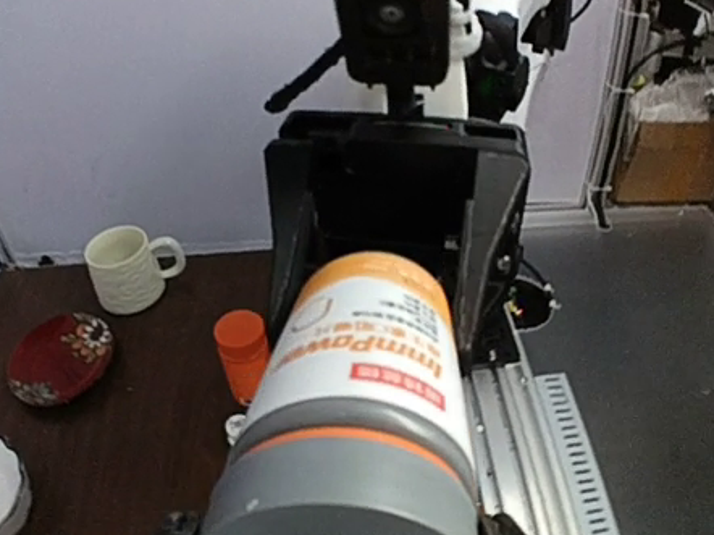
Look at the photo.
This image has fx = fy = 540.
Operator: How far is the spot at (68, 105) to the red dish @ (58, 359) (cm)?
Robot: 36.1 cm
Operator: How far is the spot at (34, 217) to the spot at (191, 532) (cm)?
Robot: 89.3 cm
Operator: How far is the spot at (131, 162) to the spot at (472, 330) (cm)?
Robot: 72.1 cm
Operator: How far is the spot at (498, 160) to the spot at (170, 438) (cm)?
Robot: 50.0 cm
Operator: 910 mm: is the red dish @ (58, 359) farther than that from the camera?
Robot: no
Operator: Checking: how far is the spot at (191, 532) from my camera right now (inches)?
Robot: 3.2 in
